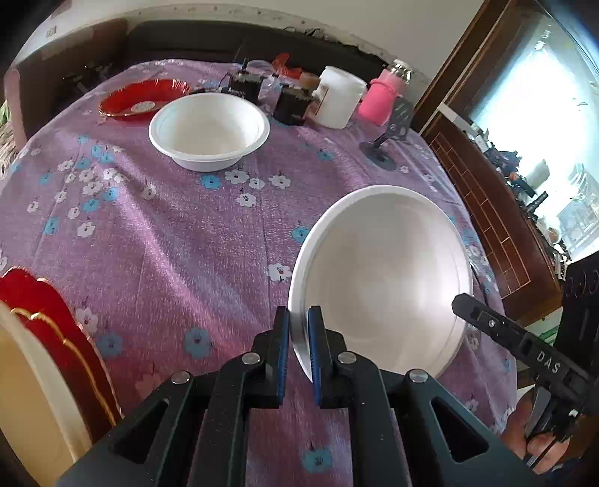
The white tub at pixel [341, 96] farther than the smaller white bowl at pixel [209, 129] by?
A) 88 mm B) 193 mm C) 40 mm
A) 88 mm
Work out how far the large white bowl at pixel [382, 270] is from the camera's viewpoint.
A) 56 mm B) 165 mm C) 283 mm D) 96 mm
B) 165 mm
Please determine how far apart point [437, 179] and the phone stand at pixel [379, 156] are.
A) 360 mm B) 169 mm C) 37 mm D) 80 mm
B) 169 mm
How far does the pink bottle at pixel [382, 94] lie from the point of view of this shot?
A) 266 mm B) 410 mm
B) 410 mm
